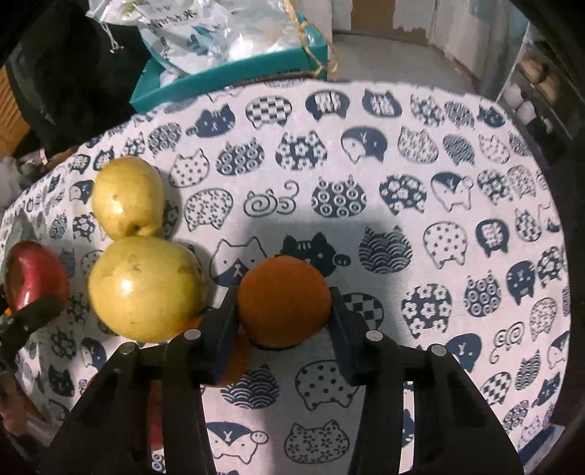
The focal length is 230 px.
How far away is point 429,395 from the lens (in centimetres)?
4.6

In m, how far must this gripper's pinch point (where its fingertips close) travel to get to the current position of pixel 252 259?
0.04

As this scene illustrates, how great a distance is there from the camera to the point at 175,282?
4.42 inches

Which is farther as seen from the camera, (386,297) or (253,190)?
(253,190)

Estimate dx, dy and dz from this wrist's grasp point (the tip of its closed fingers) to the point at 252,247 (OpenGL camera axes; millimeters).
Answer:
(-23, 28, -31)

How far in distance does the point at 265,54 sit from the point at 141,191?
0.29m

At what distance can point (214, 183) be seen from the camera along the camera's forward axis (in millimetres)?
178

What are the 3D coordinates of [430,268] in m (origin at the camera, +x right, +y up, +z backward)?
(0.106, -0.023, -0.136)

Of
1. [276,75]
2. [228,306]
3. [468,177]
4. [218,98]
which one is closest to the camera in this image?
[228,306]

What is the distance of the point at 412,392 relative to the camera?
10.6cm

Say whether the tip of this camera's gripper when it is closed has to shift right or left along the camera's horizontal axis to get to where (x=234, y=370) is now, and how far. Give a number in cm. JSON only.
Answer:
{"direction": "left", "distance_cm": 2.6}

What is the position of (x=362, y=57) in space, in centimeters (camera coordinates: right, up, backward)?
(40.6, 91.2, -82.8)

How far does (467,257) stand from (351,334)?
0.432 feet

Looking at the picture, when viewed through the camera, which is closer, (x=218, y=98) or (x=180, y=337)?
(x=180, y=337)

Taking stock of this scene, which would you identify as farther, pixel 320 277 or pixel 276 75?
pixel 276 75

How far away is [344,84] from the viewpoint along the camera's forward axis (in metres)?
0.17

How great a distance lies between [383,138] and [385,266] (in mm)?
108

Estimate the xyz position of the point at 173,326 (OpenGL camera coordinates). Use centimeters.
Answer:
(-6.3, -5.2, -11.2)

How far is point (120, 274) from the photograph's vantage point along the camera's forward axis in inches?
3.79

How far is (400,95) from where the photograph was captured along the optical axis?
16.6 centimetres

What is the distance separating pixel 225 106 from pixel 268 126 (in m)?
0.05

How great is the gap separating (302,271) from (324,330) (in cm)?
6.0

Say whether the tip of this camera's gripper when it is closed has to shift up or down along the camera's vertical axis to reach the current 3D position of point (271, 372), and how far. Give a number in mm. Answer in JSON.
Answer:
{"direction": "down", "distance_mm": 53}

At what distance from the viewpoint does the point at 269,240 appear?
16.1cm

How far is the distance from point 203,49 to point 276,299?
17.91 inches

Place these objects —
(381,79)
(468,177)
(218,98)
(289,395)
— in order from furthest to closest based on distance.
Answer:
(381,79), (218,98), (468,177), (289,395)

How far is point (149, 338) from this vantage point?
10.6 cm
